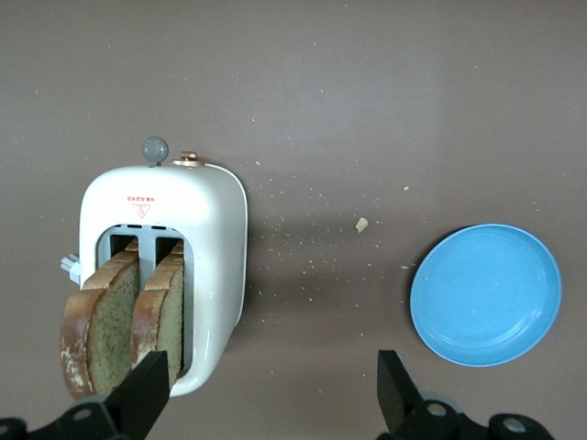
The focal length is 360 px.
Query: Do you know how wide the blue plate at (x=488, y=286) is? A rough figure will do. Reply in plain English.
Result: For the blue plate at (x=488, y=286), the width is 20 centimeters.
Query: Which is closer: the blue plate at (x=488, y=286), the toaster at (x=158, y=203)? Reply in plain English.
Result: Comparing how far the blue plate at (x=488, y=286) and the toaster at (x=158, y=203) are from the camera, the nearer is the toaster.
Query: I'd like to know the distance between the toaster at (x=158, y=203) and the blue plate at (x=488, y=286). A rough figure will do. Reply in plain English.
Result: The distance from the toaster at (x=158, y=203) to the blue plate at (x=488, y=286) is 43 centimeters.
